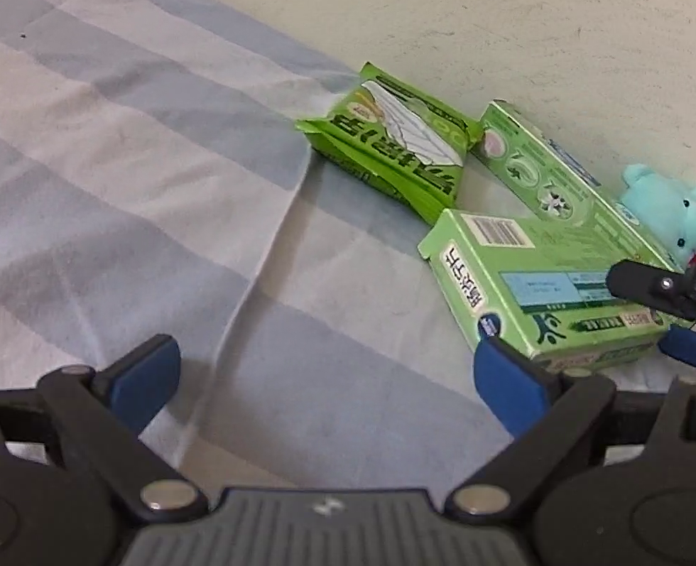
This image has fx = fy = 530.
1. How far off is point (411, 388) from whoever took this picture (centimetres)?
19.0
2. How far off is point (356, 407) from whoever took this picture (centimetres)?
17.4
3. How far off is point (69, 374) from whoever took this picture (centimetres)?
9.2
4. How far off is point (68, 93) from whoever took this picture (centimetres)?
21.4
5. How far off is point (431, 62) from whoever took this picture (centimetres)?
35.1
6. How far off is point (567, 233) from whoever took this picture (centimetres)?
26.4
